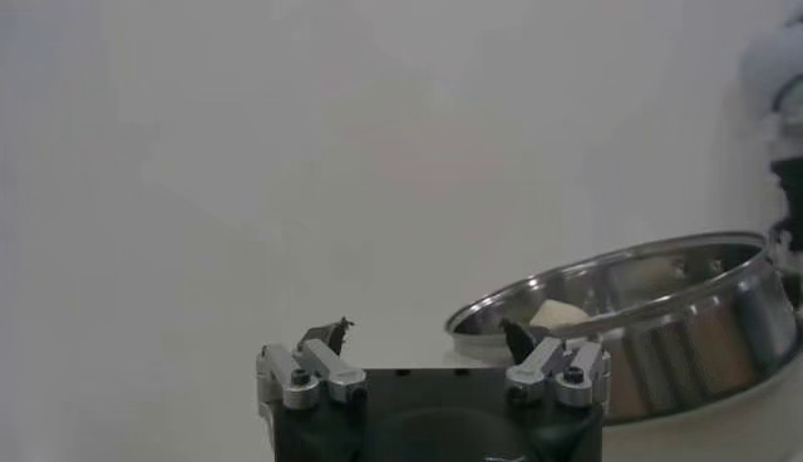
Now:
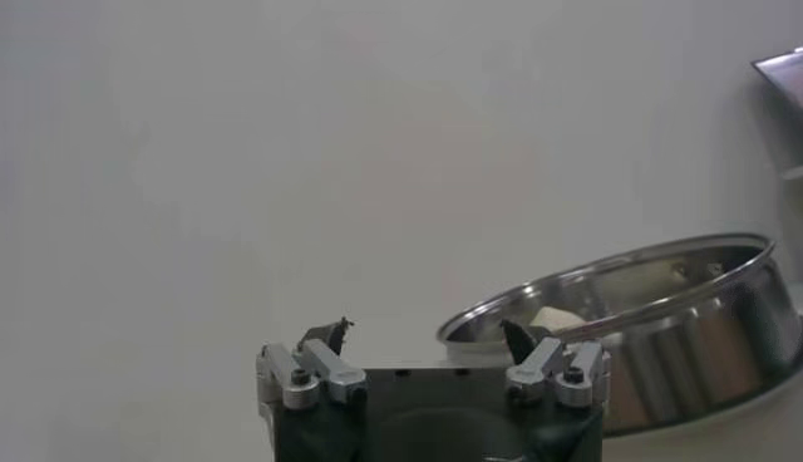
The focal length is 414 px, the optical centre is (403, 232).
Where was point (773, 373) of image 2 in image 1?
[765, 367]
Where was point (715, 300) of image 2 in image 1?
[714, 298]
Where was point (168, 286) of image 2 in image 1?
[180, 277]
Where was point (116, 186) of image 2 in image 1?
[127, 178]
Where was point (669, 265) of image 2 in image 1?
[670, 261]
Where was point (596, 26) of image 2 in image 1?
[602, 20]
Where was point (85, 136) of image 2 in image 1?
[97, 129]
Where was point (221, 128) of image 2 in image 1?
[230, 121]
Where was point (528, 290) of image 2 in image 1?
[533, 283]
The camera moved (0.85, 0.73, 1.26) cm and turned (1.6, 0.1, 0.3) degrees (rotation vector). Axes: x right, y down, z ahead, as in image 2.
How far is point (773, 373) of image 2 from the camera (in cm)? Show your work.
Match in image 1: (765, 367)
Lens distortion: small
With the camera's turn undone = (765, 367) rotated by (-1.6, -0.1, -0.3) degrees = (768, 378)
Disparity in x = 768 - 773 = -5 px, too small to triangulate
Estimated depth ≈ 25.5 cm
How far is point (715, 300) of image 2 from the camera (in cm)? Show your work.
Match in image 1: (714, 298)
Lens distortion: small
With the camera's turn undone = (714, 298) rotated by (-1.6, -0.1, -0.3) degrees = (715, 308)
Disparity in y = 308 - 300 = 8 px, too small to triangulate
Estimated depth ≈ 25.1 cm
